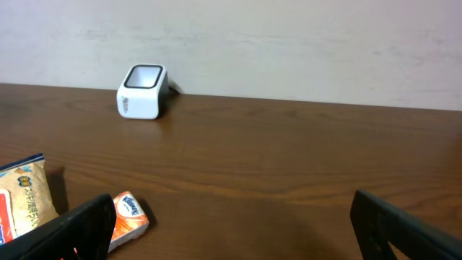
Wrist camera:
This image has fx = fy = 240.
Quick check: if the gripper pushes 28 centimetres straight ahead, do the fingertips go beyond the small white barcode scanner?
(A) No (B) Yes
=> A
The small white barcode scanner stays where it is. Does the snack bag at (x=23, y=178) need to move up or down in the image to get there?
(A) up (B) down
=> A
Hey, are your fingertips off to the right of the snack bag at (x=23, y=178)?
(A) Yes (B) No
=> A
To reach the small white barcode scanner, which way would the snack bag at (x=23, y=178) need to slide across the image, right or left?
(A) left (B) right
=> B
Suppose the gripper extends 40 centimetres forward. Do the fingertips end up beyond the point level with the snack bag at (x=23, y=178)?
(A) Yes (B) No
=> A
